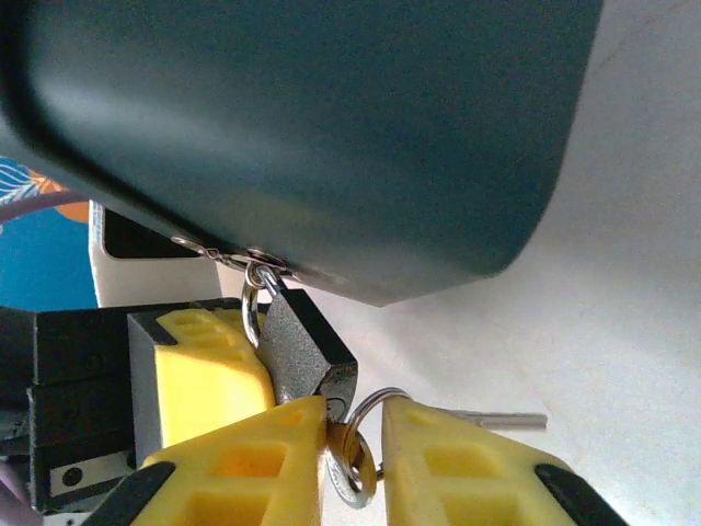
- depth order the point at <681, 423> vs the point at <606, 180> - farther: The point at <606, 180>
- depth excess of the point at <590, 88> over the point at <697, 201>: 3.3 cm
- depth of the point at <52, 439>: 13.9 cm
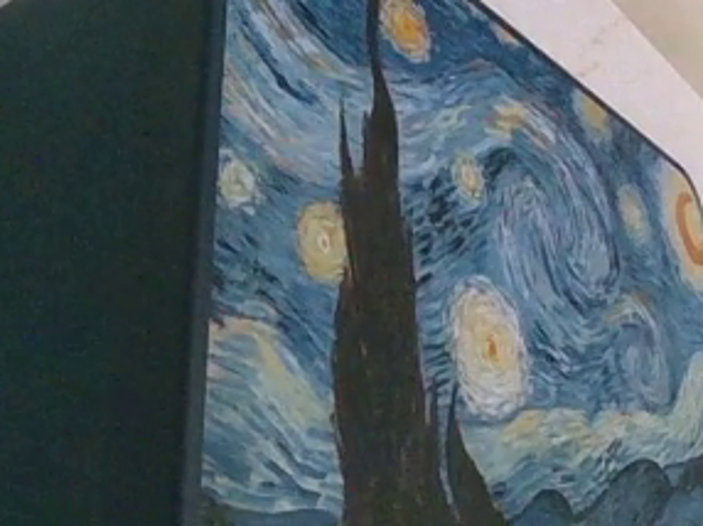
- depth order the point at <320, 8> vs the point at <485, 190> - farther: The point at <485, 190>
- depth excess of the point at <38, 212> over the point at <301, 441>: 2.0 cm
- depth of the point at <392, 62>: 15.4 cm
